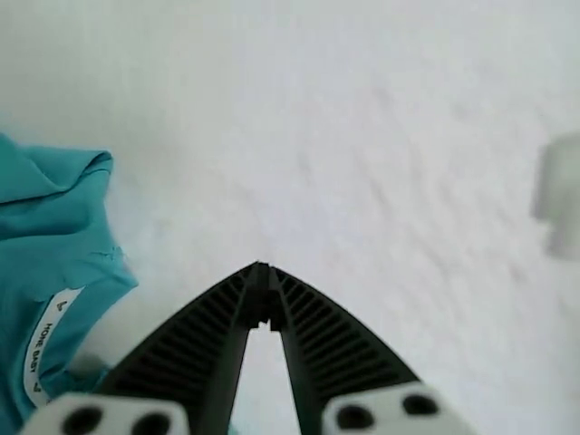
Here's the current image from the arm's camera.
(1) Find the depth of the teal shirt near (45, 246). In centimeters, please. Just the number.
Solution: 16.9
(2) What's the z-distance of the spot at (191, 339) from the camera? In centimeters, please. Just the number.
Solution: 9.6
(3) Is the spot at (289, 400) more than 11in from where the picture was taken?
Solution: No.
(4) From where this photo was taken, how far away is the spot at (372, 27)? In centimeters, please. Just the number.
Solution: 17.0
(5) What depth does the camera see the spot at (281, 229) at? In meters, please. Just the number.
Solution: 0.195
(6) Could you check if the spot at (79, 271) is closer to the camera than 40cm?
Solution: Yes.
